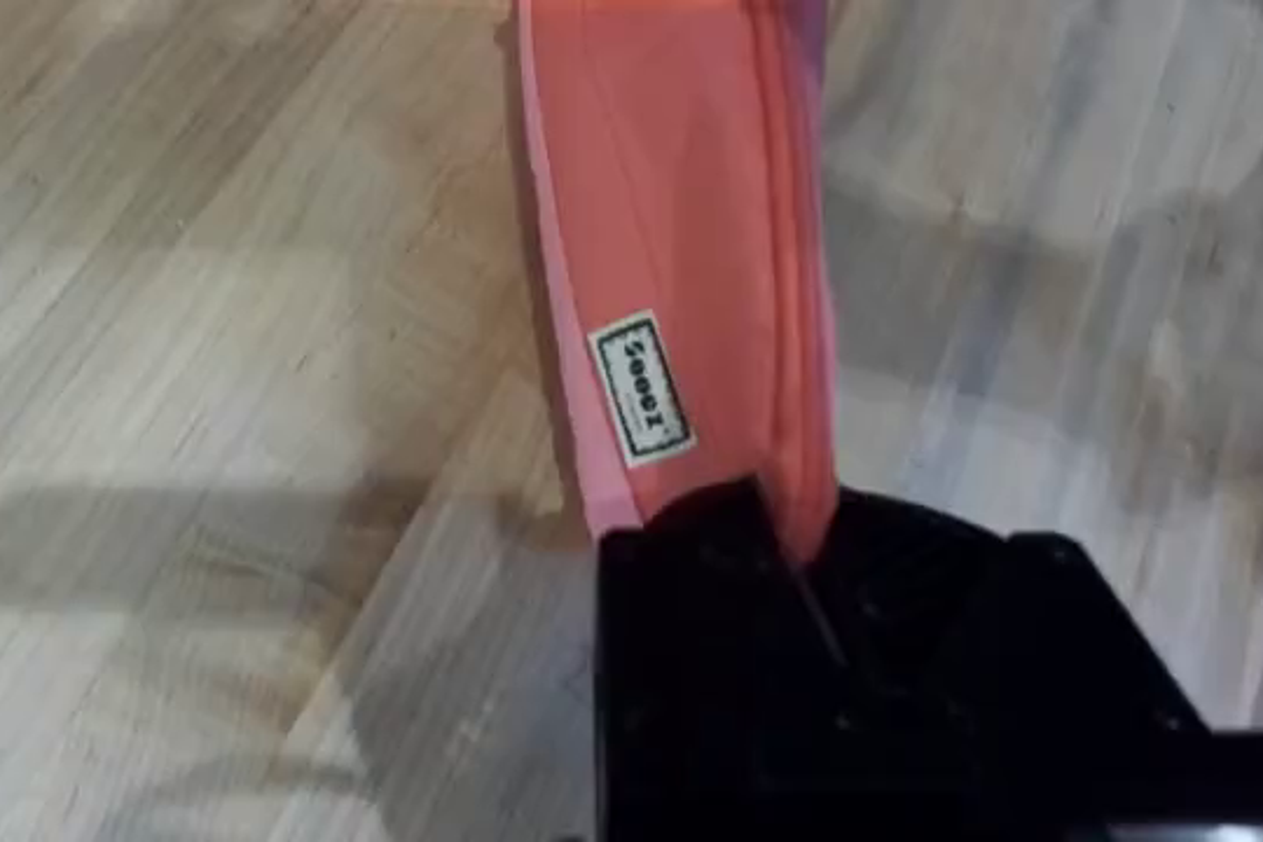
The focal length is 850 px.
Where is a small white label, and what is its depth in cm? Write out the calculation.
Position in the image: (658, 436)
Edges: (618, 322), (663, 457)
Size in the image = sqrt((663 - 618)^2 + (457 - 322)^2) = 142 px
Real size ≈ 3.4 cm
Distance = focal length * real size / size in the image = 850 * 3.4 / 142 = 20.4 cm
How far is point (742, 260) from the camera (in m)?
0.184
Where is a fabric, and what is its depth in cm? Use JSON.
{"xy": [672, 83], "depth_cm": 19.3}
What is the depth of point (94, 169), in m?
0.223
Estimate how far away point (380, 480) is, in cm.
23.3
